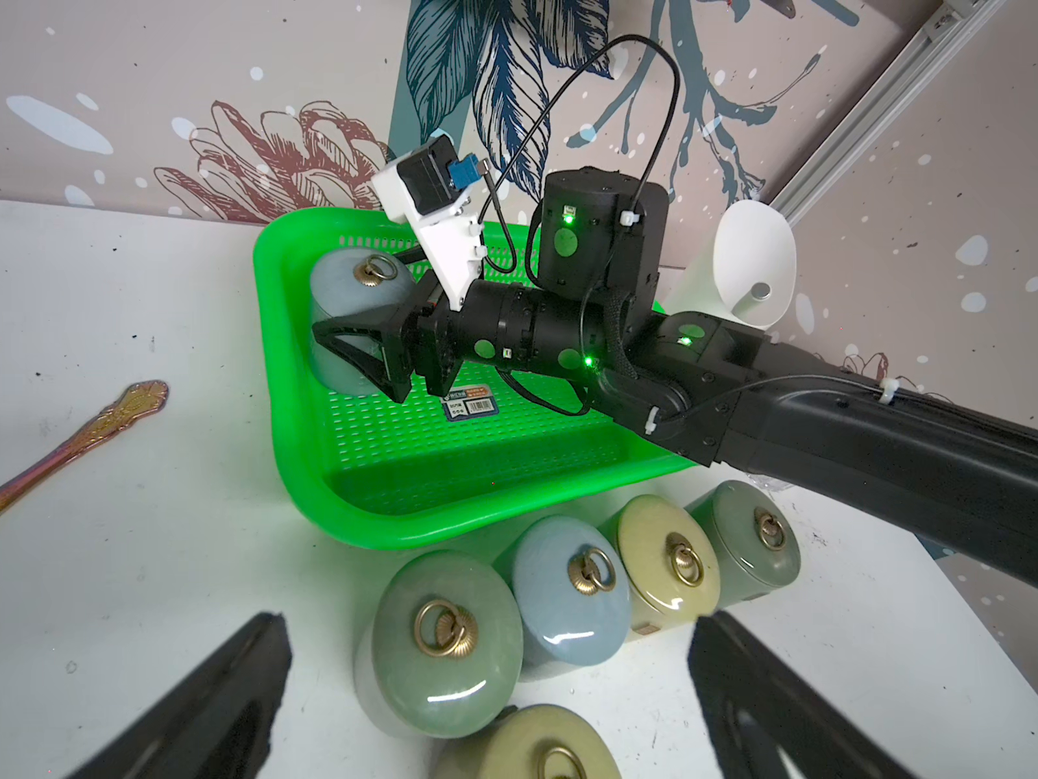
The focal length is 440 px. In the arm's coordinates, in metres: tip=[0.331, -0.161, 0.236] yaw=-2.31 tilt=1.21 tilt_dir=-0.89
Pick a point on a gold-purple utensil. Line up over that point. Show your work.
Gold-purple utensil: pixel (143, 398)
Where the gripper would land: (354, 729)
Error right in the picture ~ -0.184 m
Error up in the picture ~ 0.175 m
Picture right, in the arm's axes = (cos(yaw), sin(yaw)) = (cos(-2.31), sin(-2.31)) = (-0.674, -0.739)
Picture up, in the arm's axes = (-sin(yaw), cos(yaw)) = (0.739, -0.674)
Move = error right * picture right + error up * picture up = -0.184 * (-0.674, -0.739) + 0.175 * (0.739, -0.674) = (0.253, 0.018) m
Goal = tip + move = (0.331, -0.161) + (0.253, 0.018) = (0.584, -0.143) m
Length of the move = sqrt(0.253**2 + 0.018**2) = 0.254 m
Lined up before the move (within 0.02 m)? 0.254 >= 0.02, so no
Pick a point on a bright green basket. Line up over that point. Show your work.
Bright green basket: pixel (398, 477)
Where the gripper would land: (354, 729)
Error right in the picture ~ 0.004 m
Error up in the picture ~ 0.151 m
Picture right, in the arm's axes = (cos(yaw), sin(yaw)) = (cos(-2.31), sin(-2.31)) = (-0.674, -0.739)
Picture up, in the arm's axes = (-sin(yaw), cos(yaw)) = (0.739, -0.674)
Move = error right * picture right + error up * picture up = 0.004 * (-0.674, -0.739) + 0.151 * (0.739, -0.674) = (0.109, -0.105) m
Goal = tip + move = (0.331, -0.161) + (0.109, -0.105) = (0.440, -0.266) m
Length of the move = sqrt(0.109**2 + (-0.105)**2) = 0.151 m
Lined up before the move (within 0.02 m)? 0.151 >= 0.02, so no
